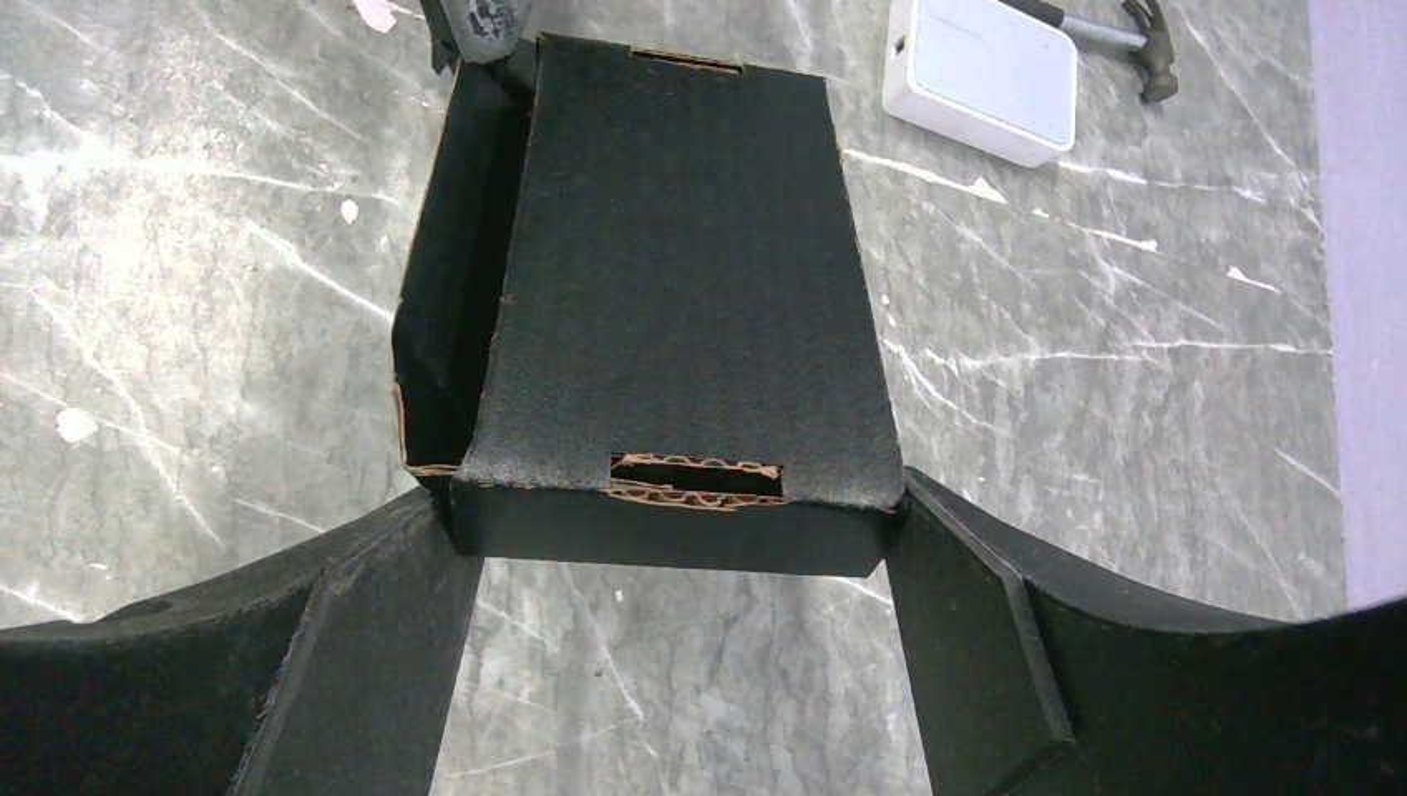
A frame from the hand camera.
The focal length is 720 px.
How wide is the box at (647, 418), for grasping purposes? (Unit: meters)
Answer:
The estimated width of the box at (647, 418) is 0.091 meters.
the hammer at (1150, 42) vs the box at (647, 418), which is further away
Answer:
Of the hammer at (1150, 42) and the box at (647, 418), the one farther from the camera is the hammer.
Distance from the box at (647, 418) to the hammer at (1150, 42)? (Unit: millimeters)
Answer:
The segment joining the hammer at (1150, 42) and the box at (647, 418) has a length of 451 millimeters.
